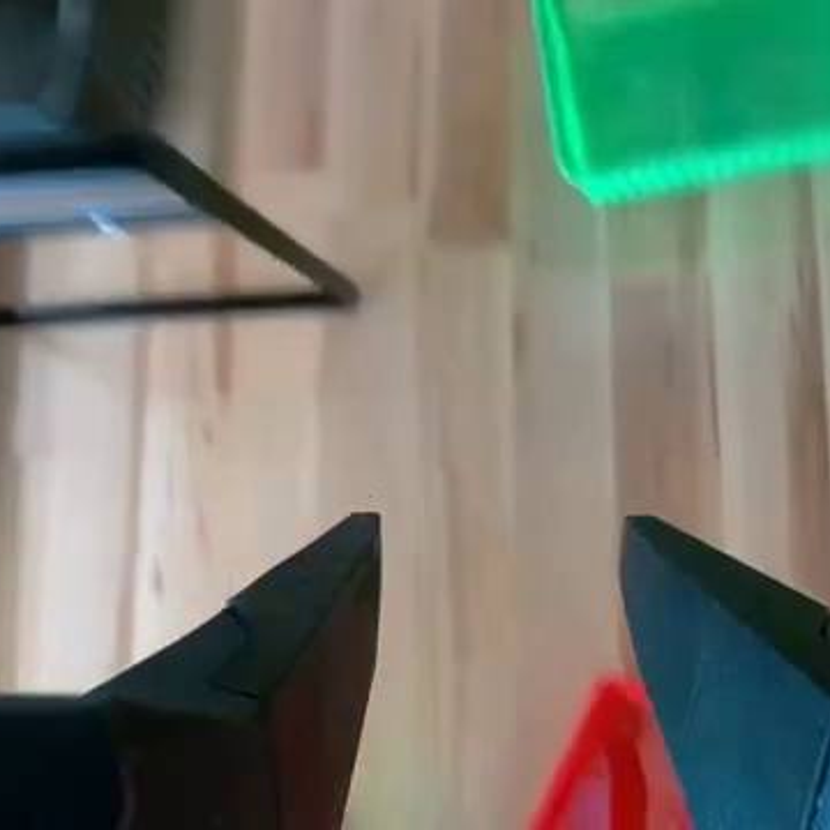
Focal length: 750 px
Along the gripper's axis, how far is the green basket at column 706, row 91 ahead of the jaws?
~27.0cm

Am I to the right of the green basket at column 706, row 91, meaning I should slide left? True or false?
false

